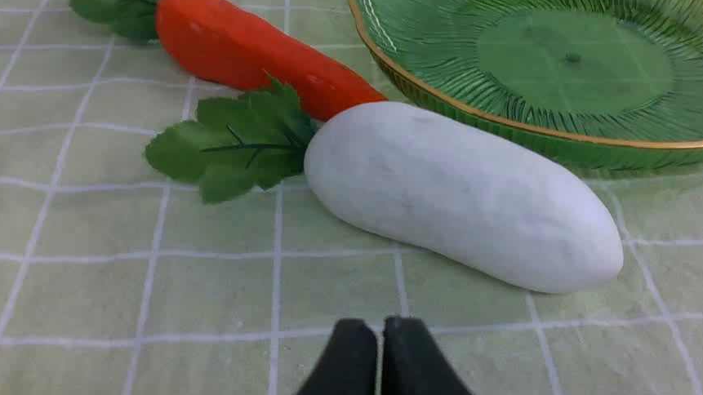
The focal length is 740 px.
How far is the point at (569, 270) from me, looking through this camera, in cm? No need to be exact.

26 cm

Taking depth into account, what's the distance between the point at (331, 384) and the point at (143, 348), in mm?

181 mm

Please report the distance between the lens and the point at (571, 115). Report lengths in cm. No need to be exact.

37 cm

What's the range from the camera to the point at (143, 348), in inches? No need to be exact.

10 in

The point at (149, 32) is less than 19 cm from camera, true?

No

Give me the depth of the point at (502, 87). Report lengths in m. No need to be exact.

0.38 m

